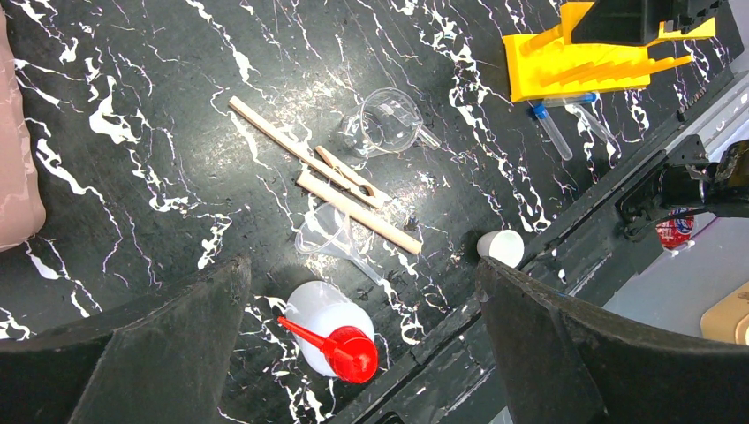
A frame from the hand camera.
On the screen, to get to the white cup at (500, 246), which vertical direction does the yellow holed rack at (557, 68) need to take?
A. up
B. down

B. down

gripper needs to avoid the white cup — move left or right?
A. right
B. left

B. left

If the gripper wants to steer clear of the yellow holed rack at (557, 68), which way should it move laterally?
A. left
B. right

A. left

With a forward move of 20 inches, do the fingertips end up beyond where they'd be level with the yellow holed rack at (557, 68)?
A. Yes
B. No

A. Yes

